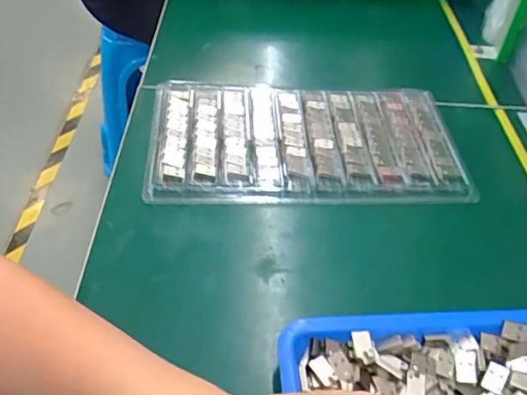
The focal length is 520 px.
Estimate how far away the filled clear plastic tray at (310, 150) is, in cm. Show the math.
Endpoints: (148, 146), (455, 146)
Real size ≈ 29.7 cm
Size in pixels = 455 - 148 = 307 px
Distance = focal length * real size / size in pixels = 520 * 29.7 / 307 = 50.3 cm
